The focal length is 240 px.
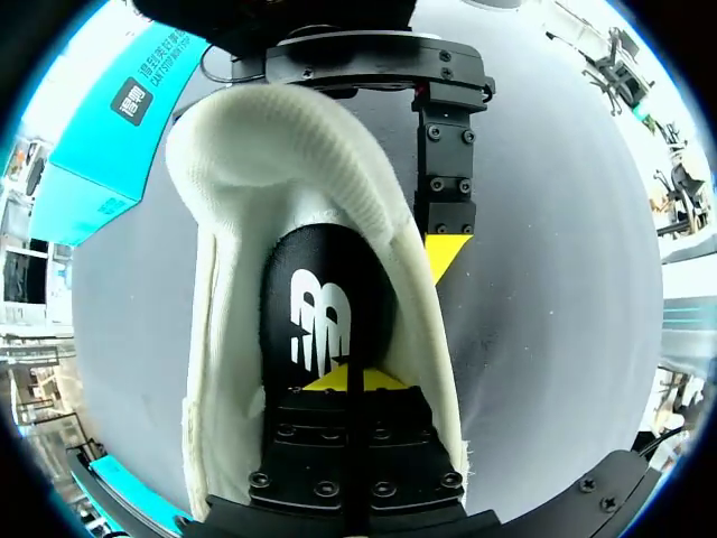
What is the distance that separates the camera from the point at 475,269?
0.134 metres

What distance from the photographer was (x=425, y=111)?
2.77 inches

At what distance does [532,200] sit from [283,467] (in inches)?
8.03

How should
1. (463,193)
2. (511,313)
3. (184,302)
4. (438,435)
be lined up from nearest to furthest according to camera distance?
(438,435)
(463,193)
(511,313)
(184,302)

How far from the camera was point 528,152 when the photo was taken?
136 millimetres

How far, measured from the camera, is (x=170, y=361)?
0.147 meters

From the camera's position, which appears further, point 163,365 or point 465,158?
point 163,365

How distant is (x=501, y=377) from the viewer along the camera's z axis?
0.125 m

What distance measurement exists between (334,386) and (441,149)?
10.1 cm

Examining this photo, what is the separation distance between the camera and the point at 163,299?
0.501 feet

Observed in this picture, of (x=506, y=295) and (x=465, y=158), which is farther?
(x=506, y=295)

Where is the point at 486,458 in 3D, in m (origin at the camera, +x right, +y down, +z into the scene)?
(0.099, 0.140, 0.119)

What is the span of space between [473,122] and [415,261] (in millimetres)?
162

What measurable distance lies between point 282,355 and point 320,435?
0.047 m

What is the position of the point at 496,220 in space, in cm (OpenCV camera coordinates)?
(9.3, -3.6, 13.5)

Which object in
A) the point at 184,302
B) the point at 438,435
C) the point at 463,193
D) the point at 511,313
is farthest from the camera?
the point at 184,302

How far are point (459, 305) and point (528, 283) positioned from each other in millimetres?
55

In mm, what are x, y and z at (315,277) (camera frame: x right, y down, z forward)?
(-17, 1, 99)

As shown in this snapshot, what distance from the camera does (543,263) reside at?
129mm

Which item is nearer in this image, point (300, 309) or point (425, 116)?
point (425, 116)

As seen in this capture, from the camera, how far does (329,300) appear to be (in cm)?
10.0

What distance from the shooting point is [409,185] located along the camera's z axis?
0.468 feet

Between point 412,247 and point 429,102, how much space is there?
53 millimetres
